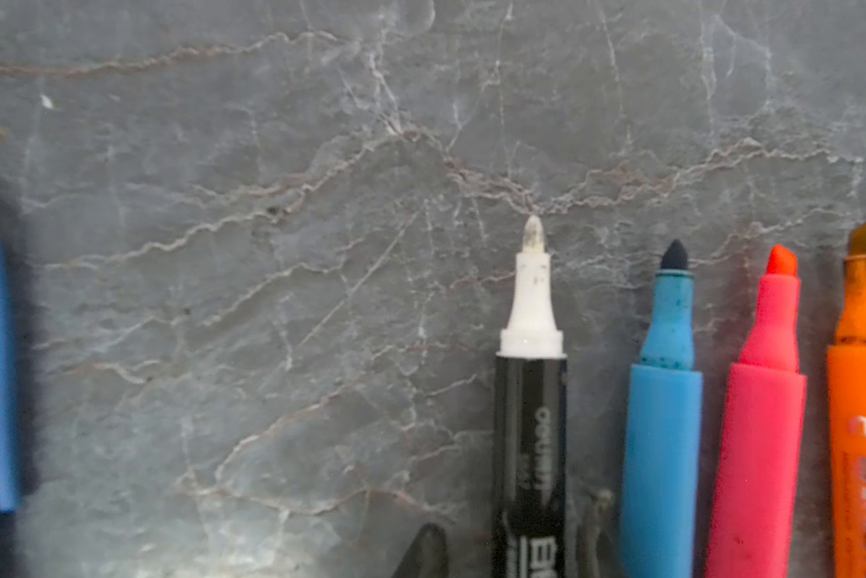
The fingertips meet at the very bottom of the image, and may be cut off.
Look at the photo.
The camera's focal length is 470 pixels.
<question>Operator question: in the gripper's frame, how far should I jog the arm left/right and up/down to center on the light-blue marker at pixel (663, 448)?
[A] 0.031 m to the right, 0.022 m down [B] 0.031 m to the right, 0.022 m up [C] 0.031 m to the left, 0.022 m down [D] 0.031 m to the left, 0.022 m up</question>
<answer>[B]</answer>
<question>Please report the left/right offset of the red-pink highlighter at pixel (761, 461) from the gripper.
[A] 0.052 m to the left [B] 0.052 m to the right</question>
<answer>[B]</answer>
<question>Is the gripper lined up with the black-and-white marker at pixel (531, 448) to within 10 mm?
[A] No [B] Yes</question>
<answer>[A]</answer>
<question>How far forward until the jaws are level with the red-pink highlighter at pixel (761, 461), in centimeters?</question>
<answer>0.8 cm.</answer>
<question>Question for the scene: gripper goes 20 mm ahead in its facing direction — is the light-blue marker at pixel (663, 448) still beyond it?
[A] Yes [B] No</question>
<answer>[B]</answer>
